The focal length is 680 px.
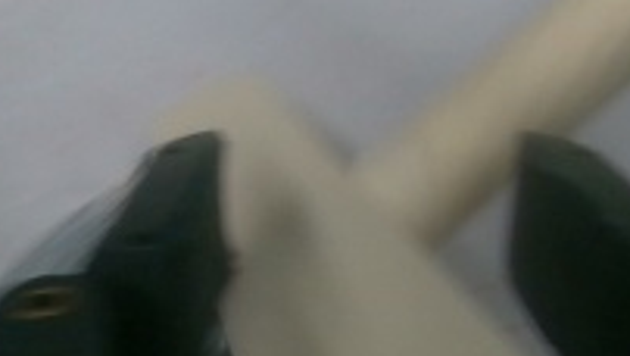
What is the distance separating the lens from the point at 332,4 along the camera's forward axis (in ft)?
0.680

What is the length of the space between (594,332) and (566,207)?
0.61 inches

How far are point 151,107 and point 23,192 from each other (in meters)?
0.043

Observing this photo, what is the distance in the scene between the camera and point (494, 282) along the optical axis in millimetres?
164

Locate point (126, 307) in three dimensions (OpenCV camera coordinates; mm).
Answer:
(-20, 14, 73)

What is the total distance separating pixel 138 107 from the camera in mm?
201

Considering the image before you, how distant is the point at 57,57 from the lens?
0.214m

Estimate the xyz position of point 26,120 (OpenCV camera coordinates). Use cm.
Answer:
(-8.7, -1.8, 20.5)

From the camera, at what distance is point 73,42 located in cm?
21.5

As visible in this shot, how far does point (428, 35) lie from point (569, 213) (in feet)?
0.400

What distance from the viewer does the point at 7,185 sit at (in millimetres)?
196

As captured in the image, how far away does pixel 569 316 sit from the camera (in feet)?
0.281

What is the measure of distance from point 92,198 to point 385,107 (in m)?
0.086

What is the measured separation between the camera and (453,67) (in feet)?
0.629

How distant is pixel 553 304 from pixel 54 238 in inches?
5.56

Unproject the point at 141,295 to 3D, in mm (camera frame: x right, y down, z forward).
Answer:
(-18, 12, 72)

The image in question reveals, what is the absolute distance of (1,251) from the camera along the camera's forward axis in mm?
187
